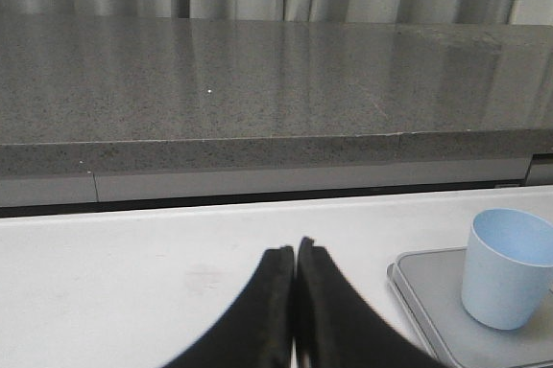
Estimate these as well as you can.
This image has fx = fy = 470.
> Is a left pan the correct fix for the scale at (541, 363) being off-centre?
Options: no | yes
no
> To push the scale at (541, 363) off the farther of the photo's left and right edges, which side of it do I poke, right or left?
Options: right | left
right
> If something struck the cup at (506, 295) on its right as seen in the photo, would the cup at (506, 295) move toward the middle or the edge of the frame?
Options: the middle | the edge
the middle
